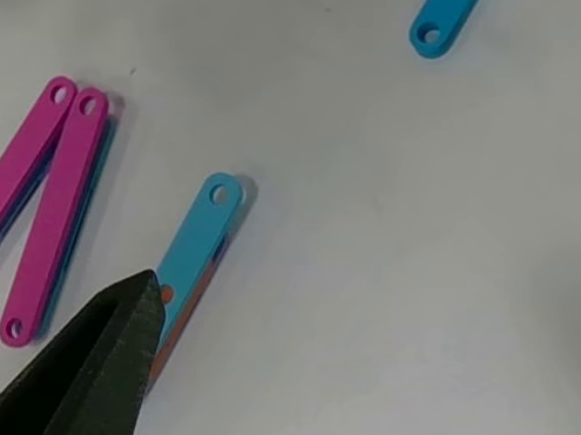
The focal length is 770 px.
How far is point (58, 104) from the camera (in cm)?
37.1
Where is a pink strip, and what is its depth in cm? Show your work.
Pixel: (81, 134)
Edge pixels: (14, 346), (96, 89)
Size in the image = √((96 − 14)² + (346 − 89)²) = 270 px
Actual size ≈ 13.0 cm
Depth = focal length × actual size / size in the image = 770 × 13.0 / 270 = 37.1 cm
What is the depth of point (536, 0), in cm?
31.8
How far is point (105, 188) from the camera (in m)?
0.369
